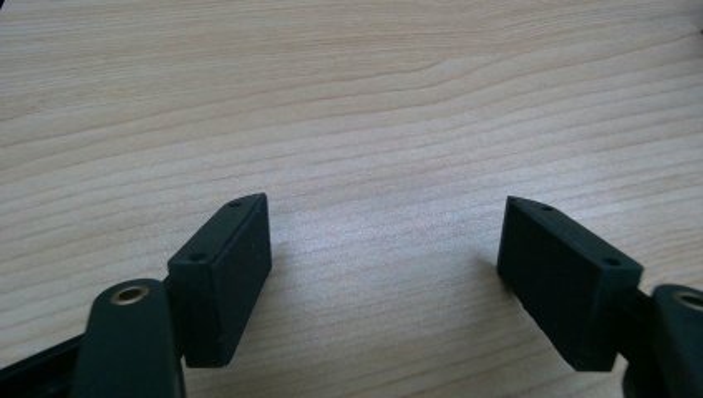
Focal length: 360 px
<question>Let me check the distance from the spot at pixel 193,22 to the spot at pixel 30,237.
1: 11 cm 2: 22 cm</question>
<answer>1</answer>
<question>Less than 10 cm from the camera: is that where the spot at pixel 632,25 is?
1: Yes 2: No</question>
<answer>2</answer>
<question>Measure how far the spot at pixel 55,365 and the spot at pixel 632,25 are from each other.
1: 185 cm 2: 93 cm 3: 47 cm 4: 23 cm</question>
<answer>4</answer>
<question>Which is further off, the spot at pixel 55,365 or the spot at pixel 421,141?
1: the spot at pixel 421,141 2: the spot at pixel 55,365</question>
<answer>1</answer>
<question>What's the distance from my viewpoint to the spot at pixel 193,22?
1: 11 cm 2: 7 cm 3: 5 cm 4: 16 cm</question>
<answer>4</answer>
<question>Using depth, how far is the spot at pixel 136,108 from the spot at pixel 385,116?
1: 10 cm 2: 6 cm</question>
<answer>1</answer>
